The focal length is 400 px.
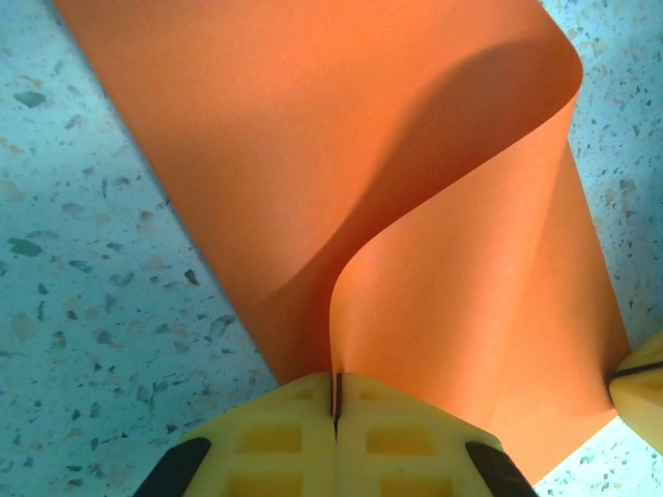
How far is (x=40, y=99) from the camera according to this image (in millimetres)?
71

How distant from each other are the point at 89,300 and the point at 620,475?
0.166 meters

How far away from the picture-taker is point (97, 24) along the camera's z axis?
72 millimetres

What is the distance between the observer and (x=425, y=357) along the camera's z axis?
96mm

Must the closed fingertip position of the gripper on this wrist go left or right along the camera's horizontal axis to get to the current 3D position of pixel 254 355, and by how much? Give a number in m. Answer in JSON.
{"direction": "left", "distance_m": 0.018}

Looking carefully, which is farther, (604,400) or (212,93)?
(604,400)

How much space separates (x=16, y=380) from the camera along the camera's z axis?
0.246 ft

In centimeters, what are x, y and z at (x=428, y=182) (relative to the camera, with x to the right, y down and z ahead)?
(2.3, -1.5, 9.5)

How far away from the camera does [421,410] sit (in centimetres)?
7.1

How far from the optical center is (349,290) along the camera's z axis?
89 mm

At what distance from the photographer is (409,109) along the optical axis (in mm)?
92

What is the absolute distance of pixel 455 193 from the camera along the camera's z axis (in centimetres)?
9.2

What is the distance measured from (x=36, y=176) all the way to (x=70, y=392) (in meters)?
0.042

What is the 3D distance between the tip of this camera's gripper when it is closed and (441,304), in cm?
3.2

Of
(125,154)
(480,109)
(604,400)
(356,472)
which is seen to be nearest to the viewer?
(356,472)

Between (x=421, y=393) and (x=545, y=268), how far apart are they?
0.050m

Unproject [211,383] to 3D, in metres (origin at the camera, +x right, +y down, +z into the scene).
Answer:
(-0.026, 0.029, 0.086)

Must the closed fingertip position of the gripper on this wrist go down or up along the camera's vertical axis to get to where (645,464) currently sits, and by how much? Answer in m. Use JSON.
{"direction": "down", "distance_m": 0.039}

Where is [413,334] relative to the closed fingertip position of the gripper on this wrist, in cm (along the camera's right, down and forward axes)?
(1.8, -1.4, 0.1)

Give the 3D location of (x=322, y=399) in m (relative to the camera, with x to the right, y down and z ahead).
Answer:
(-0.002, 0.029, 0.076)

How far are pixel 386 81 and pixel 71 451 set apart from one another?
0.101 metres

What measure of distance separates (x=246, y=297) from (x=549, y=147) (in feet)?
0.261

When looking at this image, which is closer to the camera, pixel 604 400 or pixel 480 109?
pixel 480 109

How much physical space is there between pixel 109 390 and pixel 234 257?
3.6cm

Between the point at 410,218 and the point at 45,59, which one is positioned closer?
the point at 45,59

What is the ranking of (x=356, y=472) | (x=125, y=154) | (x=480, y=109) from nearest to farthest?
(x=356, y=472) → (x=125, y=154) → (x=480, y=109)

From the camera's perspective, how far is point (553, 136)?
97 millimetres
